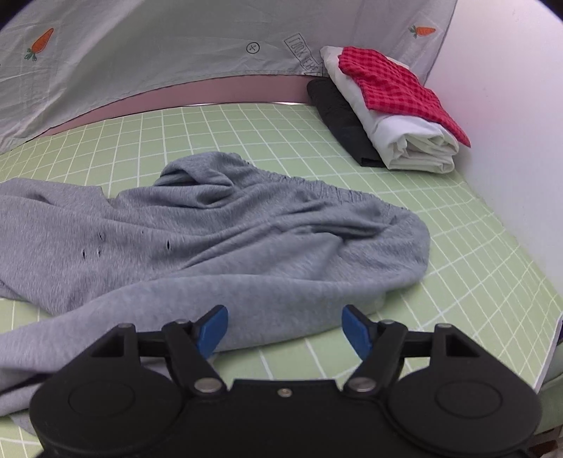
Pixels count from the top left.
depth from camera for the green grid mat seen at (x=246, y=130)
Use inches.
=> roughly 16.4 inches
Quick one: depth of the surface at (x=333, y=370)? Use inches.
=> roughly 7.6 inches
I'd like the distance from the camera to the surface at (x=423, y=175). Use inches.
=> roughly 17.9 inches
how far away is the surface at (x=384, y=302) from the camera in this shot
Use inches.
=> roughly 9.6 inches
How much distance separates the camera from the surface at (x=232, y=88)? Use inches.
=> roughly 18.7 inches
The surface at (x=261, y=46) — depth? Use inches.
=> roughly 17.3 inches
Please report the distance between the lens and the surface at (x=142, y=179). Use inches.
=> roughly 11.4 inches
Estimate the real-world distance between the surface at (x=384, y=302) and the green grid mat seen at (x=246, y=130). Use inches.
=> roughly 13.7 inches
